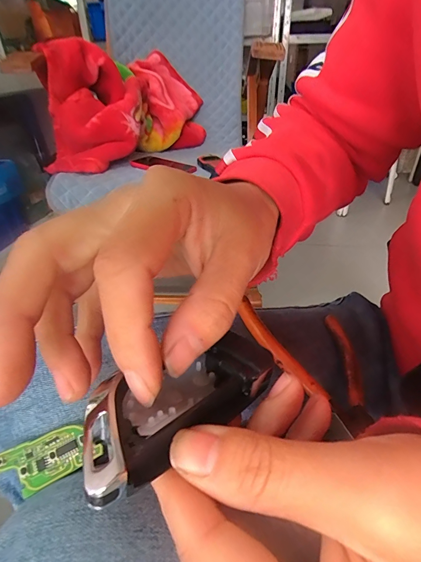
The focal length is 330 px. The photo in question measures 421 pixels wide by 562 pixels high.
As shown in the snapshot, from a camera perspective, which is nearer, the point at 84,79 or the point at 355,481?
the point at 355,481

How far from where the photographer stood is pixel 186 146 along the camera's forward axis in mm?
1042

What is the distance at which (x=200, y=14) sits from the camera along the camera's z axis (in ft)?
3.490

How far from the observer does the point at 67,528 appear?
121mm

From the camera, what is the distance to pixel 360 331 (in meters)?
0.293

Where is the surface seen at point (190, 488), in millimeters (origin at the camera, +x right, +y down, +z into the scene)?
(-6, 56, 90)

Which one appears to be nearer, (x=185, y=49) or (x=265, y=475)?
(x=265, y=475)

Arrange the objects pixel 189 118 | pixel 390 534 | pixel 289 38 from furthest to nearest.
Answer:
pixel 289 38
pixel 189 118
pixel 390 534

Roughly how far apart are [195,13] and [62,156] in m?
0.719

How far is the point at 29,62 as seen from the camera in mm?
612

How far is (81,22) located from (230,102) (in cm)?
69.4

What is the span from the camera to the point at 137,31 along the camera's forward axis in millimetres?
1063

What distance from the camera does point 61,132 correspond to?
2.395ft

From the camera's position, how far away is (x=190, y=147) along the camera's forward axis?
3.438 ft

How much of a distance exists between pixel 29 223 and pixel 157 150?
56.4 cm

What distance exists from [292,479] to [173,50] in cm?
132.8

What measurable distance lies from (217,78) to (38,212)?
0.787 m

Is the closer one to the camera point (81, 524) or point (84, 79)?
point (81, 524)

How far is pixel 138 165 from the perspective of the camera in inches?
32.09

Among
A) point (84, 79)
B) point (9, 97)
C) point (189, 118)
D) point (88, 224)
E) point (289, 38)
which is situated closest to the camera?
point (88, 224)

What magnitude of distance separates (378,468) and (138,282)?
77 mm

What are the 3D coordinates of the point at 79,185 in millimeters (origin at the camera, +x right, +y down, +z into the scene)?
(-290, -211, 734)

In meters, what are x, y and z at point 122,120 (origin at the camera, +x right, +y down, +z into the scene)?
(-0.204, -0.372, 0.770)
